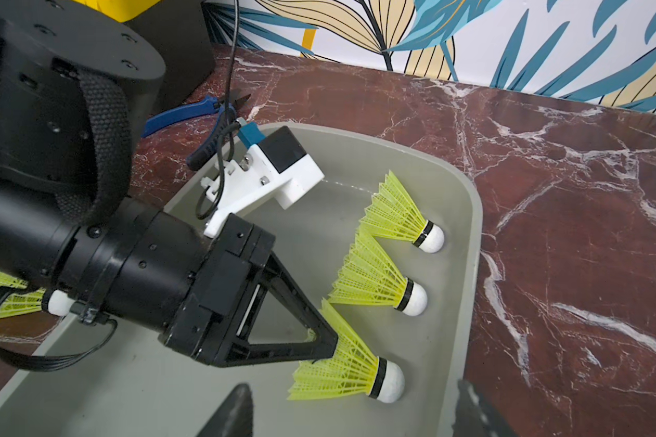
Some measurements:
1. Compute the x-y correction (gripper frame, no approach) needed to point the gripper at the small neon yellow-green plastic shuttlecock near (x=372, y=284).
1.5 centimeters right, then 9.6 centimeters down
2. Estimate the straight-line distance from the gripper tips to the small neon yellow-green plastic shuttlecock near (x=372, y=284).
19.0 centimeters
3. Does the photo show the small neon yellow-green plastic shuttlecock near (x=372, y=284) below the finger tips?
no
